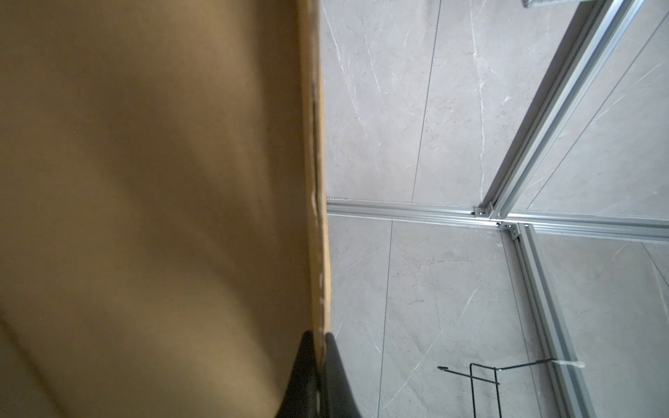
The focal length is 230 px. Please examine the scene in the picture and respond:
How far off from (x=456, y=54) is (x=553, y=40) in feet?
0.384

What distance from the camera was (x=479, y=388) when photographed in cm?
41.0

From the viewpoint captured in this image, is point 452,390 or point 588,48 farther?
point 452,390

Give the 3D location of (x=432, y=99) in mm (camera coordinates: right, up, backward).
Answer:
(198, 180, -410)

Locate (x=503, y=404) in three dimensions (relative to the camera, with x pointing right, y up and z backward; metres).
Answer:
(0.310, -0.307, -0.394)

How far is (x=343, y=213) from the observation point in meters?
0.675

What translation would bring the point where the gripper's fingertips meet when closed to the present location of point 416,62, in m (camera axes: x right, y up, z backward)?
(0.155, 0.271, -0.280)

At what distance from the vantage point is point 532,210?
1.784ft

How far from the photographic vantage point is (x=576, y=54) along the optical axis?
0.312m

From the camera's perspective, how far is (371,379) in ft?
1.477

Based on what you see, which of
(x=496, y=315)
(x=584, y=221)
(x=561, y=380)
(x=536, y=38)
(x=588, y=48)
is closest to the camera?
(x=588, y=48)

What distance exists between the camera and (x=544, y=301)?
445mm

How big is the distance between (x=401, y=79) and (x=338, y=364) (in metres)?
0.433

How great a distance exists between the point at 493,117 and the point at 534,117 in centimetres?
6.1

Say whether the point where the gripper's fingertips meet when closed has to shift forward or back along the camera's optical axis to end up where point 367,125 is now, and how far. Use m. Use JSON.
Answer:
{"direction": "forward", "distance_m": 0.383}

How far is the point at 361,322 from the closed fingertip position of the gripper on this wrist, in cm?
46.5

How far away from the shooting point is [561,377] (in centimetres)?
38.1

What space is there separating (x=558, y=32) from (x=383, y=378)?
0.575 meters

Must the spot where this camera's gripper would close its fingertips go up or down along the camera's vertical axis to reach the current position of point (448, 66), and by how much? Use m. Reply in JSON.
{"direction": "up", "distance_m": 0.261}

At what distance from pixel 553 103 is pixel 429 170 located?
0.702 ft

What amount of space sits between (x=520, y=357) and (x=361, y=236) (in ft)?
1.227

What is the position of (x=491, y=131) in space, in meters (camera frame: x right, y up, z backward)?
(0.316, 0.134, -0.430)

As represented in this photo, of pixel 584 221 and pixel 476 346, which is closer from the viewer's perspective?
pixel 476 346

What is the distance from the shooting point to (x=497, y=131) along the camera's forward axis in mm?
427

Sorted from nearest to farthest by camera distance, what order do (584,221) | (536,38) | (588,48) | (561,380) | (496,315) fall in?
(588,48) → (536,38) → (561,380) → (496,315) → (584,221)

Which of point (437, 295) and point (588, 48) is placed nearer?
point (588, 48)

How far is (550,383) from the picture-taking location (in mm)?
398
